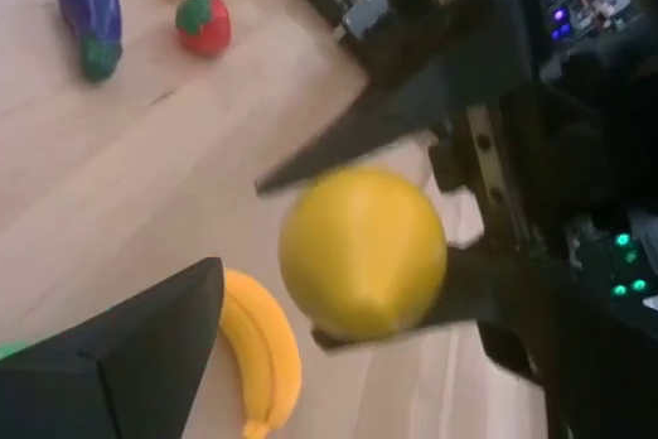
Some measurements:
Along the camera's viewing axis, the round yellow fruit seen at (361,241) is 93 mm out.
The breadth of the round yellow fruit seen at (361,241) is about 42 mm.
